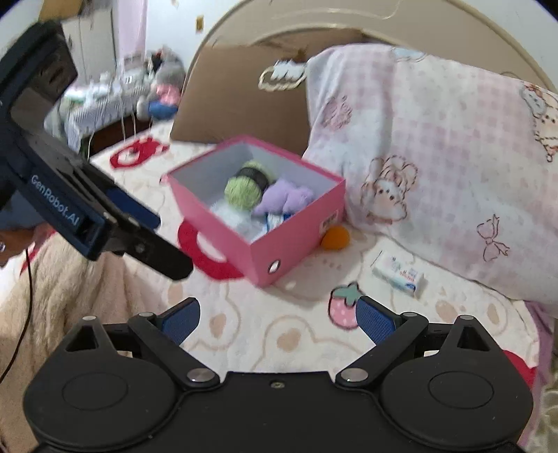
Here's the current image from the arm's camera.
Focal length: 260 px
Would you say pixel (291, 274) is behind pixel (411, 343), depth-wise, from the camera's view? (Y/N) Y.
depth of pixel (126, 77)
In m, please. A rough figure will do. Approximately 1.21 meters.
Measured from the camera, is pixel (357, 365) farther than pixel (186, 144)? (Y/N) N.
